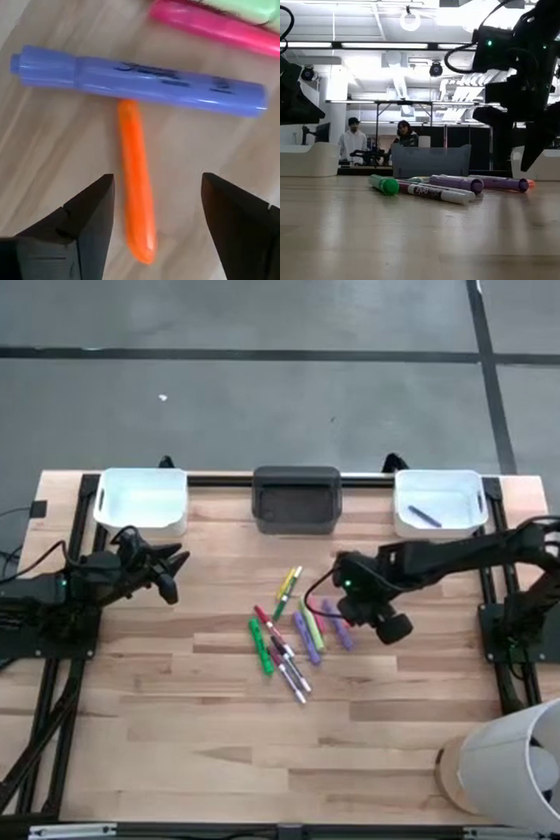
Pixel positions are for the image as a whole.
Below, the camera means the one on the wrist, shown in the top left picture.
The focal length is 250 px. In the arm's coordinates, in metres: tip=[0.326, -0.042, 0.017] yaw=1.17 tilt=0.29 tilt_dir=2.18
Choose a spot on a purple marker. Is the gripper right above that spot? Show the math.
Purple marker: pixel (140, 81)
Spot straight below the gripper: (151, 172)
Error right in the image ≈ -0.007 m
Error up in the image ≈ 0.045 m
Image right, in the arm's axes = (cos(yaw), sin(yaw)) = (cos(1.17), sin(1.17)) = (0.390, 0.921)
Image up, in the arm's axes = (-sin(yaw), cos(yaw)) = (-0.921, 0.390)
Move = error right * image right + error up * image up = -0.007 * (0.390, 0.921) + 0.045 * (-0.921, 0.390) = (-0.044, 0.011) m
Target = tip + move = (0.326, -0.042) + (-0.044, 0.011) = (0.282, -0.031) m
Length of the move = sqrt((-0.044)^2 + 0.011^2) = 0.045 m
Lined up (within 0.02 m)? 0.045 >= 0.02, so no
